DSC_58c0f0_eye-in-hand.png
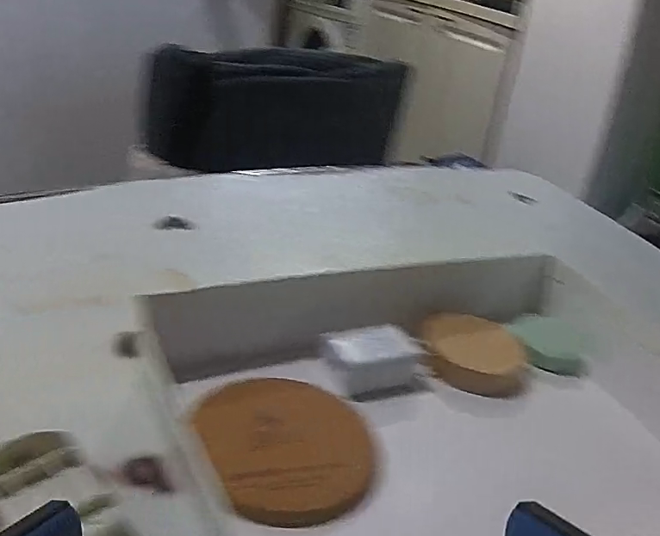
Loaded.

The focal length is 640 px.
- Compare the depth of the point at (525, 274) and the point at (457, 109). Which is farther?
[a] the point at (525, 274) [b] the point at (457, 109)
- [b] the point at (457, 109)
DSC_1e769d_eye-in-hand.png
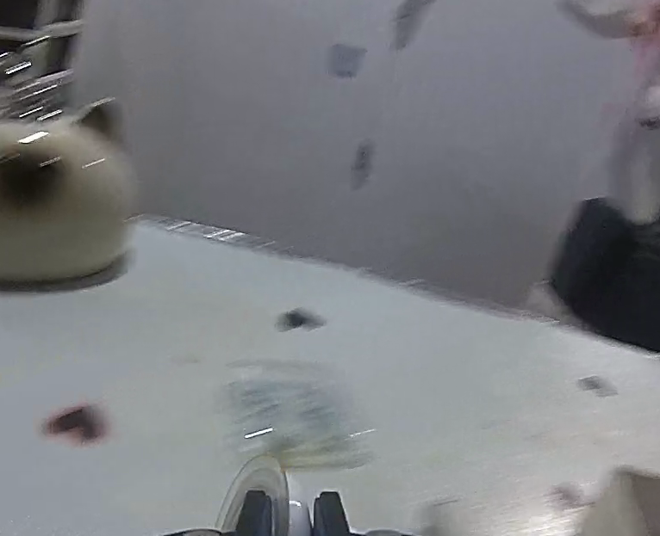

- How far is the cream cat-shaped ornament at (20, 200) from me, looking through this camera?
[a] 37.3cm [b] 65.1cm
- [a] 37.3cm
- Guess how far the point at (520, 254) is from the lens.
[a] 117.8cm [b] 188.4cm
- [a] 117.8cm
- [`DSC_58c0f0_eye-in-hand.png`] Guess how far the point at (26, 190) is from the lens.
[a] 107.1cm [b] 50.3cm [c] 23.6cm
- [a] 107.1cm
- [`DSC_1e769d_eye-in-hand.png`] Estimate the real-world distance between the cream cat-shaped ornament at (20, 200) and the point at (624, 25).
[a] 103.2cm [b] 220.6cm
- [a] 103.2cm
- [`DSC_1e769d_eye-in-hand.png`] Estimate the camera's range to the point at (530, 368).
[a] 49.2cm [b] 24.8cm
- [a] 49.2cm
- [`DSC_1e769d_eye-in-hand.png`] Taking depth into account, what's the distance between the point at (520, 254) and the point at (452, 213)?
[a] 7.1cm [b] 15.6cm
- [b] 15.6cm
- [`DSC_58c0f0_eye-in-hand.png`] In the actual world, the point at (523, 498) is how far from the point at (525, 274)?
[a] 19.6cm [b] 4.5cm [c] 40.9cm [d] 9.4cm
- [a] 19.6cm
